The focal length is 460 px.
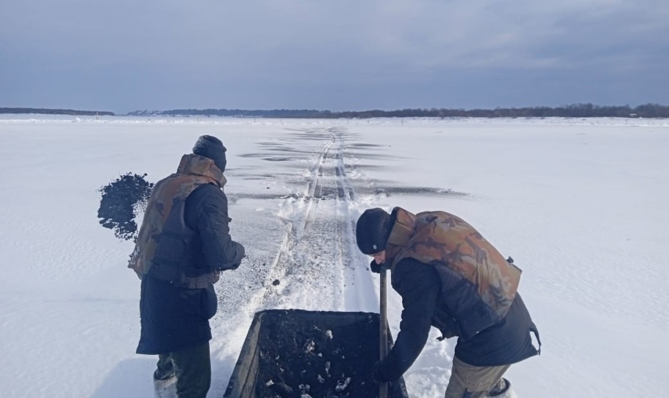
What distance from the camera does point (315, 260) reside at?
5.28 meters

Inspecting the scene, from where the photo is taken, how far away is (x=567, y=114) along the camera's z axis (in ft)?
231

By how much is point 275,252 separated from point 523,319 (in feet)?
11.9

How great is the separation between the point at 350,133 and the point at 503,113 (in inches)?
1911

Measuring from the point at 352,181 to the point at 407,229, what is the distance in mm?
8689

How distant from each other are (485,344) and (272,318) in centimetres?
151

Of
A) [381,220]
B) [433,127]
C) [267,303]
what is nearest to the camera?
[381,220]

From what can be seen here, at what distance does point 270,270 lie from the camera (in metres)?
4.96

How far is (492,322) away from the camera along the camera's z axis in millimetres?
2135

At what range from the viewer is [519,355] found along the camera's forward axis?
7.50 ft

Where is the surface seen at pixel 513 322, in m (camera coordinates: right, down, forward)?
(0.86, 0.60, 2.23)

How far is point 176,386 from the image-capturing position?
2814mm

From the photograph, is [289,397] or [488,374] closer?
[488,374]

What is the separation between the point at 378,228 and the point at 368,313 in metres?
1.31

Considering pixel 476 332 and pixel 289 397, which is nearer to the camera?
pixel 476 332

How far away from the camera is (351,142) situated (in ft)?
82.3

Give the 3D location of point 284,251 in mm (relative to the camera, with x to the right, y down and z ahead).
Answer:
(-607, 633, 5613)

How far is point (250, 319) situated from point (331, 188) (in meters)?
6.08

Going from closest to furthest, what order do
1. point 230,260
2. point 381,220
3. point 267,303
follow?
1. point 381,220
2. point 230,260
3. point 267,303

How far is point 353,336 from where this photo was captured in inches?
127

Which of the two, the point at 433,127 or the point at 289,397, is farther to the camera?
the point at 433,127

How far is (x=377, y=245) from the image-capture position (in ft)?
6.86

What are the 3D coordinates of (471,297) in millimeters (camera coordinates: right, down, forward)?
(607, 438, 2064)
